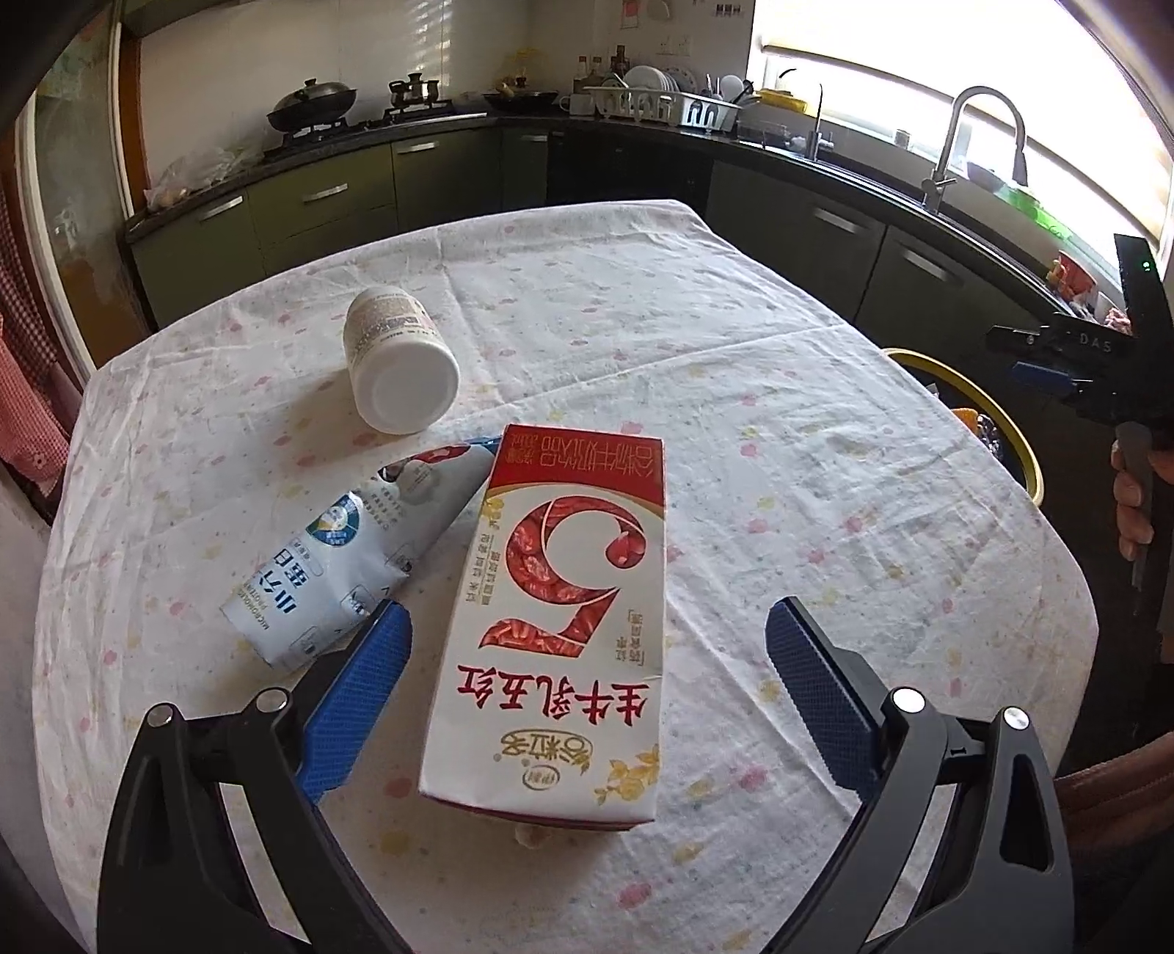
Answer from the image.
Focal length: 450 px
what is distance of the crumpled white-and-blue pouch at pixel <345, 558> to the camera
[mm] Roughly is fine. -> 126 millimetres
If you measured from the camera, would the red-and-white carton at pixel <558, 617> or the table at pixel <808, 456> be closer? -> the red-and-white carton
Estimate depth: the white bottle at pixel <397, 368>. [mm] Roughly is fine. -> 165 millimetres
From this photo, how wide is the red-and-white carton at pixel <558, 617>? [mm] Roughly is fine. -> 50 millimetres
